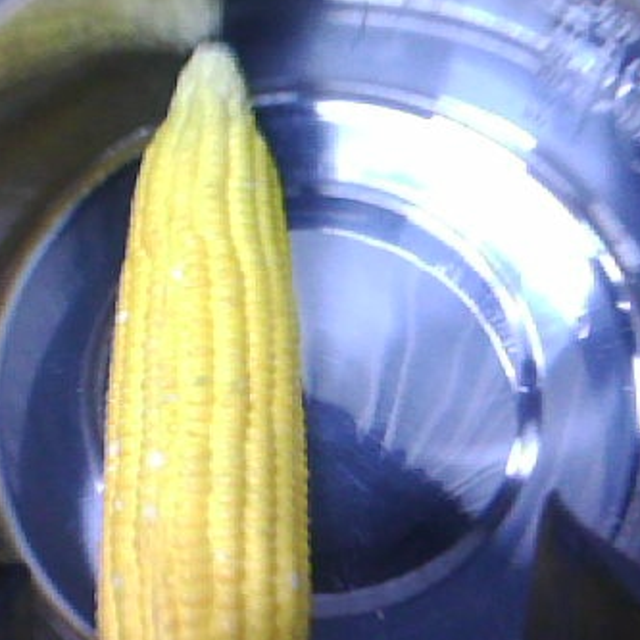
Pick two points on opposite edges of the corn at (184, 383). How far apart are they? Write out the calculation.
True span ≈ 4.6 cm
Edge pixels: (110, 380), (298, 389)
Span in the image = √((298 − 110)² + (389 − 380)²) = 188 px
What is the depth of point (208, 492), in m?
0.21
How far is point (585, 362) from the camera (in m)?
0.26
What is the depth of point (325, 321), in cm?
29.1
